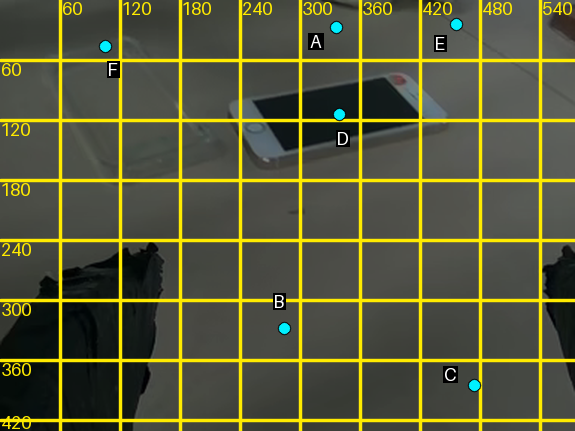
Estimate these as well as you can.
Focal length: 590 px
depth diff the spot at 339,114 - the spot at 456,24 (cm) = -10
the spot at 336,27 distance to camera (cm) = 42
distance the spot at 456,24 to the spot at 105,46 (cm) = 25
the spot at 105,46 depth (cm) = 38
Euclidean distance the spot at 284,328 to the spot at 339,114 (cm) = 15
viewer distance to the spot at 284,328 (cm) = 23
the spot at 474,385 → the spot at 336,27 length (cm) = 28
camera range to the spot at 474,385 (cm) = 21
